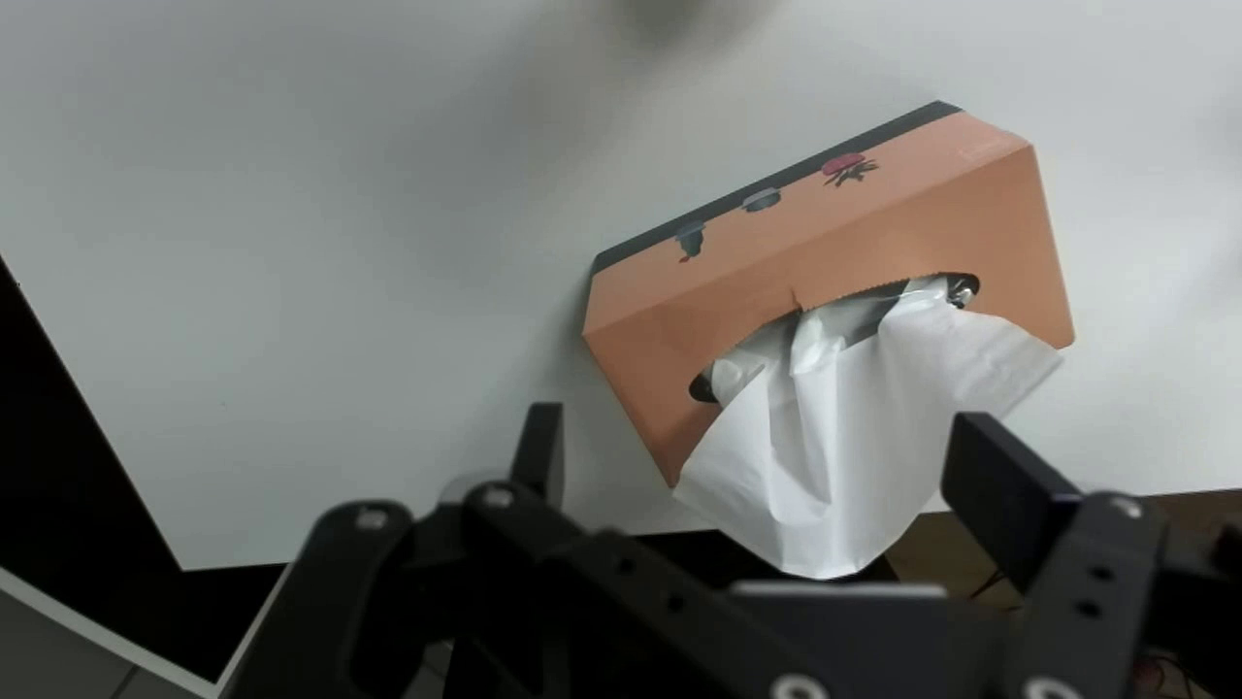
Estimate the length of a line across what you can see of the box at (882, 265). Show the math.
Real size ≈ 23.5 cm
Edge pixels: (600, 366), (1046, 207)
Apparent size = sqrt((1046 - 600)^2 + (366 - 207)^2) = 473 px
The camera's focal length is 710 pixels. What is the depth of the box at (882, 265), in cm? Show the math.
Distance from the camera = focal length * real size / apparent size = 710 * 23.5 / 473 = 35.3 cm
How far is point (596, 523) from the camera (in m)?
0.616
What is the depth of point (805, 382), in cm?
35.0
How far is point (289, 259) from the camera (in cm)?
50.4
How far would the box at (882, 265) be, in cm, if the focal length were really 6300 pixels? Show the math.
Distance from the camera = focal length * real size / apparent size = 6300 * 23.5 / 473 = 313.0 cm
